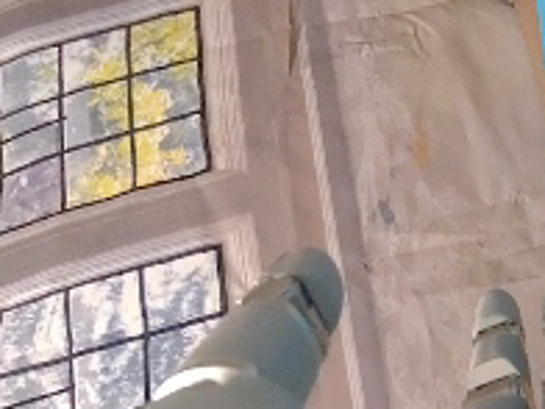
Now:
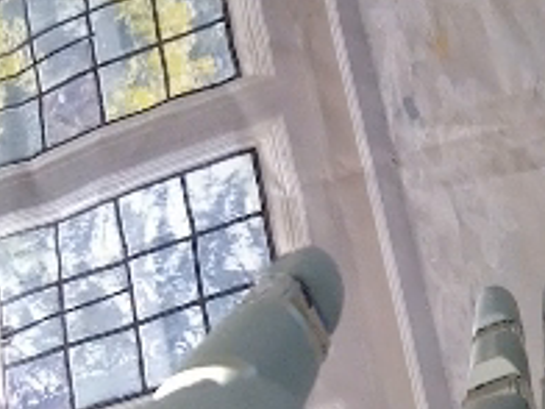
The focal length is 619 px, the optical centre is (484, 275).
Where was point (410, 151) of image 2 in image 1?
[382, 257]
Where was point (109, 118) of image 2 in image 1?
[70, 204]
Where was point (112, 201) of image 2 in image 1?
[63, 292]
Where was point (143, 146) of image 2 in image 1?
[102, 235]
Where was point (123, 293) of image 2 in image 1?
[63, 393]
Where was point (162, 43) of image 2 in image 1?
[134, 131]
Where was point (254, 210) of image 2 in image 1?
[213, 310]
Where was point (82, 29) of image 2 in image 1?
[53, 112]
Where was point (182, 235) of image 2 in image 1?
[133, 333]
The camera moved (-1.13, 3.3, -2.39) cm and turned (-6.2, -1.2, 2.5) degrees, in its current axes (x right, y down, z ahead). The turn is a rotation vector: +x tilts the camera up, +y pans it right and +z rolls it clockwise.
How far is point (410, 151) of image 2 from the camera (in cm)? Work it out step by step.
In image 1: (382, 257)
Lens distortion: small, but non-square pixels can throw off triangulation
Estimated depth ≈ 52.9 cm
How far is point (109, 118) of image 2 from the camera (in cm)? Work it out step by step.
In image 1: (70, 204)
Lens distortion: small, but non-square pixels can throw off triangulation
Estimated depth ≈ 56.6 cm
